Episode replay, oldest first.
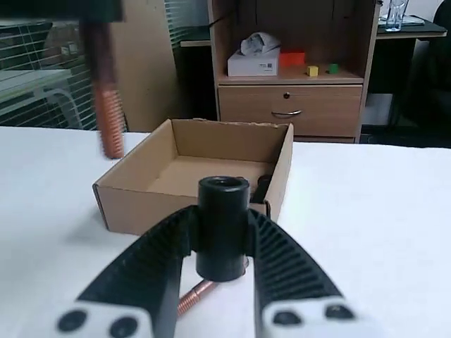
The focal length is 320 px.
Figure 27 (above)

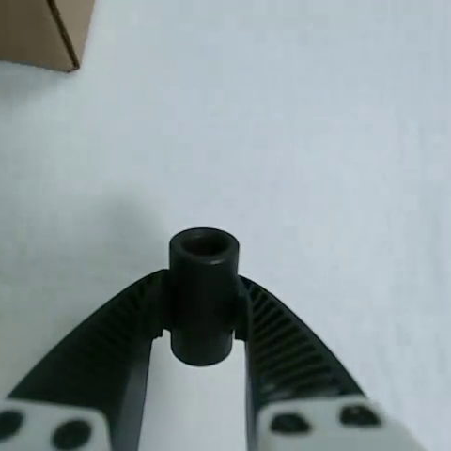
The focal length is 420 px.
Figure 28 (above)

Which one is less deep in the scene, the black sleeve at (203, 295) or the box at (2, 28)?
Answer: The black sleeve
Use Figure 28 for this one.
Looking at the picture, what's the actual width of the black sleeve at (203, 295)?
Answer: 22 mm
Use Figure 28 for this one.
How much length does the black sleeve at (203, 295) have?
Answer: 43 mm
